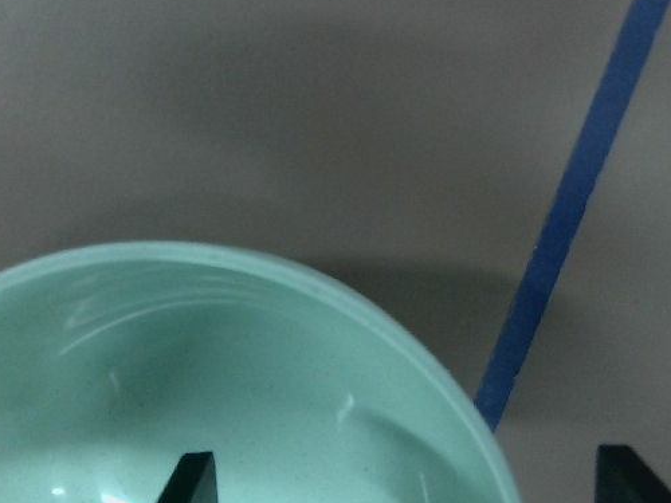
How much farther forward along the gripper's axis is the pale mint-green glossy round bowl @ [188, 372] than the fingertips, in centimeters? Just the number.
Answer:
2.3
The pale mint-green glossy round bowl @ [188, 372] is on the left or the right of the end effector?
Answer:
left
